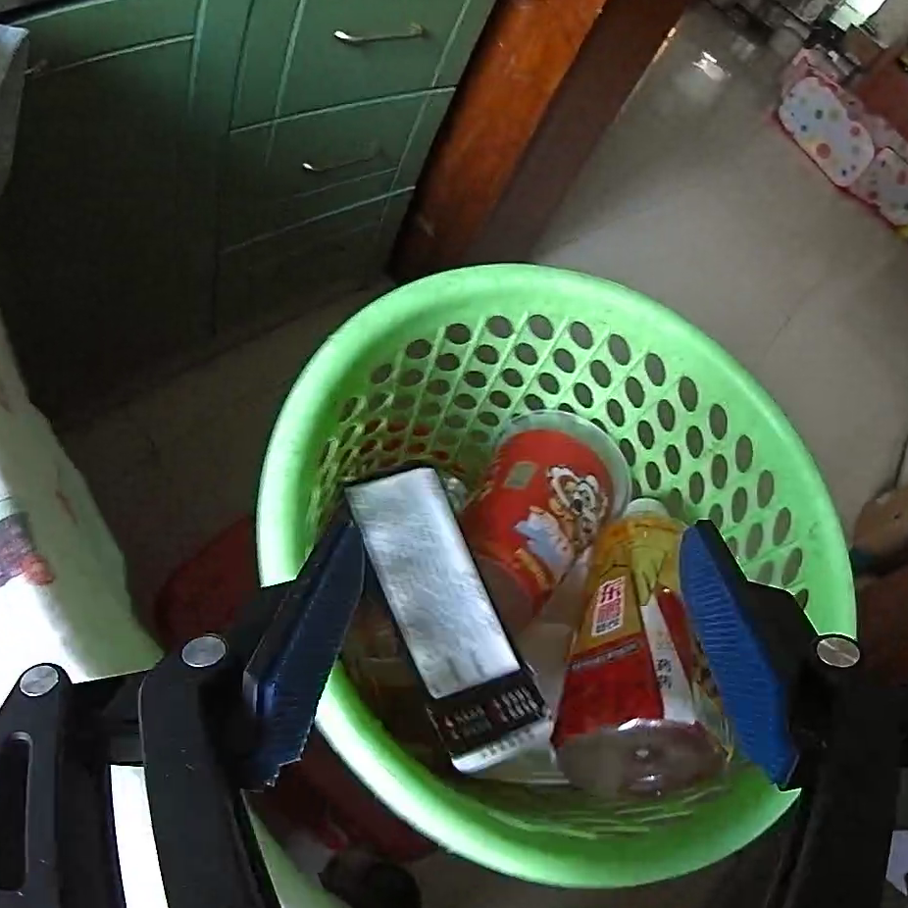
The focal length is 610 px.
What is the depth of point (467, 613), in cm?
22.7
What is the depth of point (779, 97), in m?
3.690
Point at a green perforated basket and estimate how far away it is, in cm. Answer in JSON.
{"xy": [427, 374], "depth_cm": 29.4}
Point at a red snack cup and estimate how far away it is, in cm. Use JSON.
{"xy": [557, 479], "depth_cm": 31.3}
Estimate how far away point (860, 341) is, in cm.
213.3
